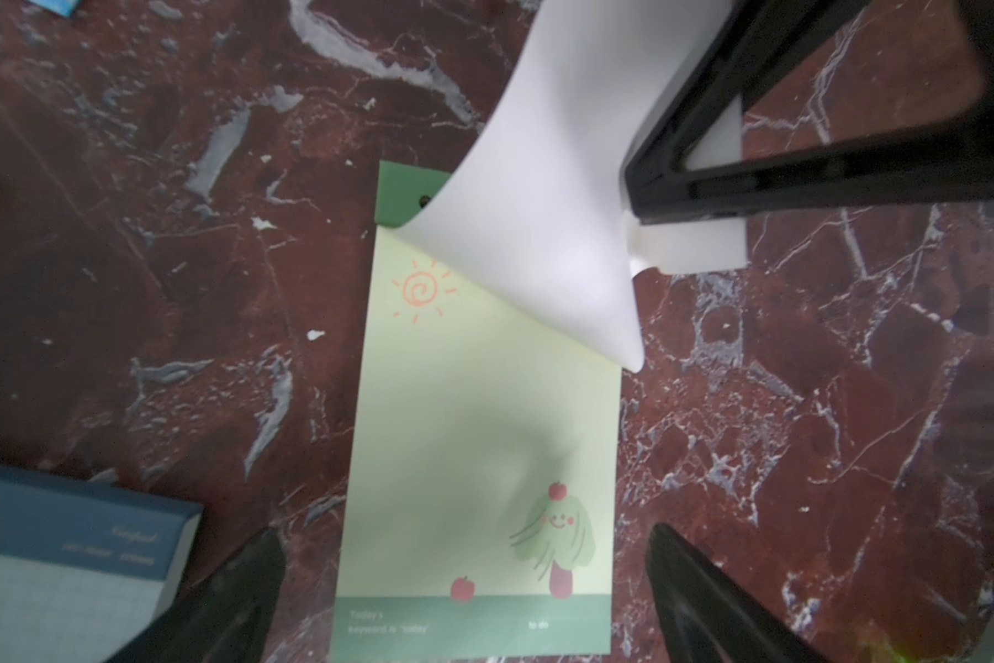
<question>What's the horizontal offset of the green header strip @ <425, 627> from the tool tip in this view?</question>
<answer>left by 1.1 centimeters</answer>
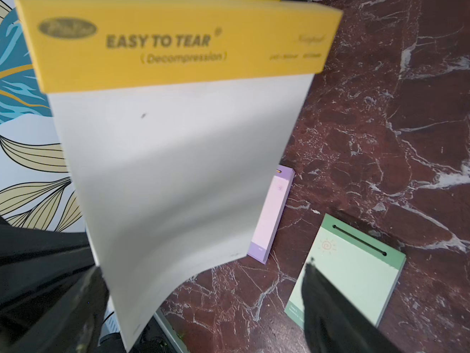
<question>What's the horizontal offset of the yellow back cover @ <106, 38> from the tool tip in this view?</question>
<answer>left by 2.2 centimeters</answer>
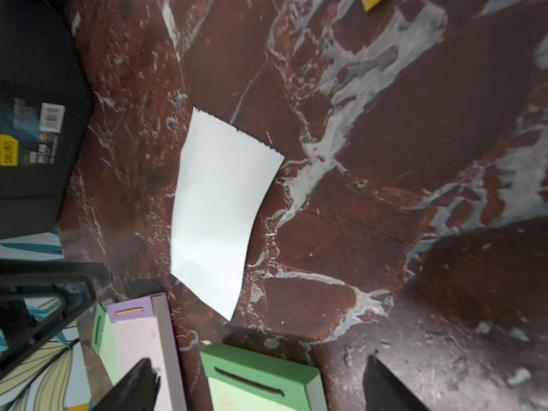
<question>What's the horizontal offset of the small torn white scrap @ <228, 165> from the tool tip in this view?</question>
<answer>left by 2.0 centimeters</answer>
